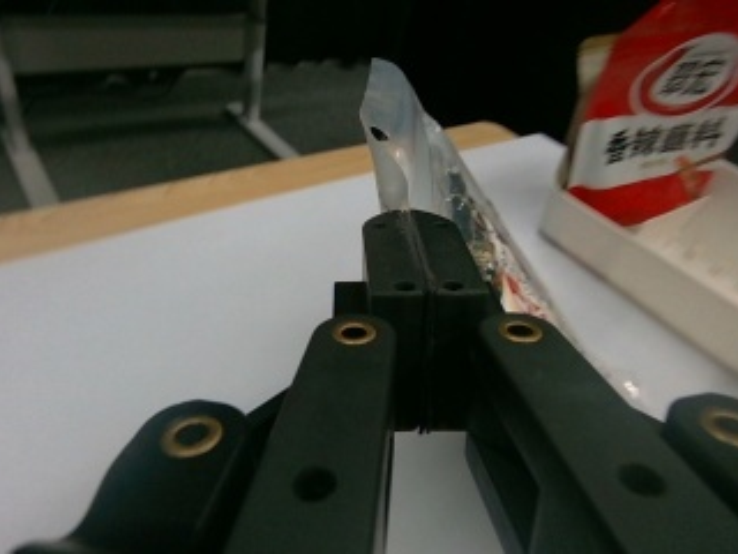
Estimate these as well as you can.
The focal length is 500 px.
Prompt: What depth does the camera see the point at (114, 384) at, in mm?
Response: 260 mm

Prompt: Distance of the point at (510, 144) relative to the point at (130, 319), in mm?
Response: 495 mm

Prompt: I need the actual distance from the point at (432, 488) to the point at (88, 167), not the on-screen one. Give it in mm.
Response: 1609 mm

Prompt: At what distance from the camera does the point at (88, 167) appear, in mm?
Response: 1514 mm

Prompt: Is distance camera to the point at (174, 47) smaller than 3300 mm?
Response: yes

Prompt: camera distance: the point at (432, 488) less than the point at (130, 319)?
Response: yes

Prompt: The point at (63, 91) or the point at (510, 144): which one is farther away from the camera?
Response: the point at (63, 91)

